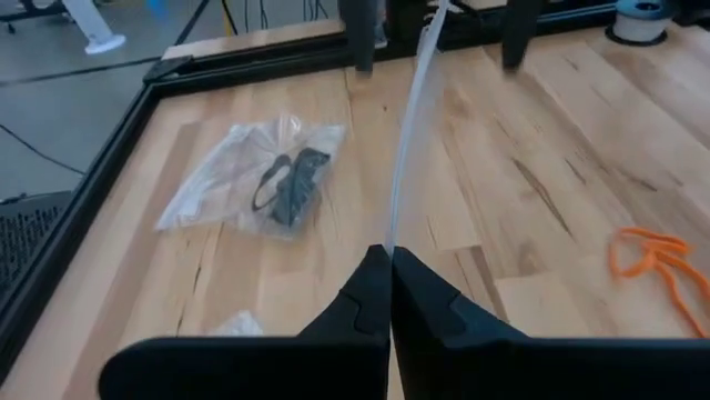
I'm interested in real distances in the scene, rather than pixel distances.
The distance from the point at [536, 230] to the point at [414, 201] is 0.101 meters.
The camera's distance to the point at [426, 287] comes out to 0.078 meters.
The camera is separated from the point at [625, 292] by 0.239 meters.
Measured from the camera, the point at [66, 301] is 0.297 meters away.
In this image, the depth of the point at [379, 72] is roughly 0.478 meters.
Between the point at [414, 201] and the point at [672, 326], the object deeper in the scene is the point at [414, 201].
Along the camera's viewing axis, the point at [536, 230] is 0.281 meters out.
